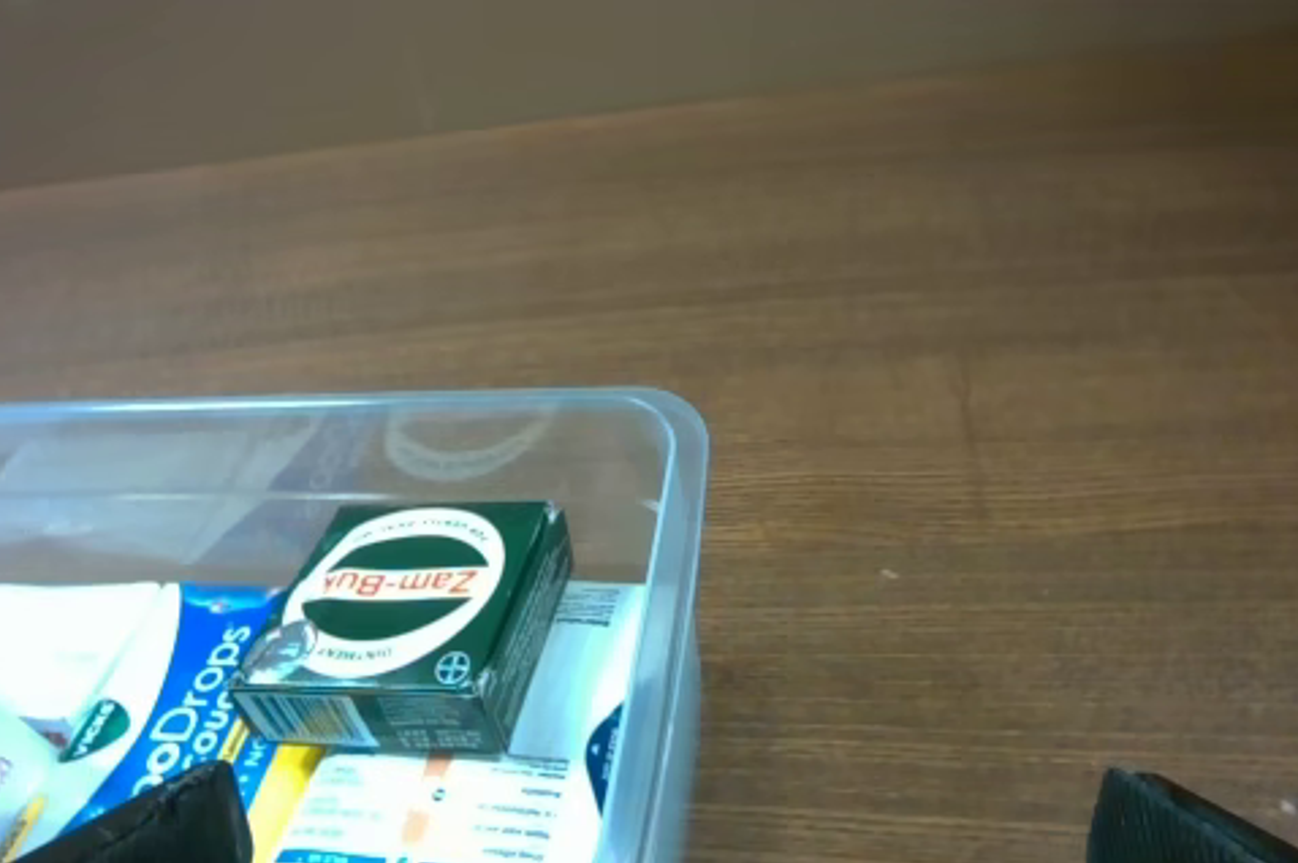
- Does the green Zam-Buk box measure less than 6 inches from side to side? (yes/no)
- Yes
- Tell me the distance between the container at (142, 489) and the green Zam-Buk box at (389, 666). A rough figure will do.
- 4 inches
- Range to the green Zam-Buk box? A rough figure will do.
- 8 inches
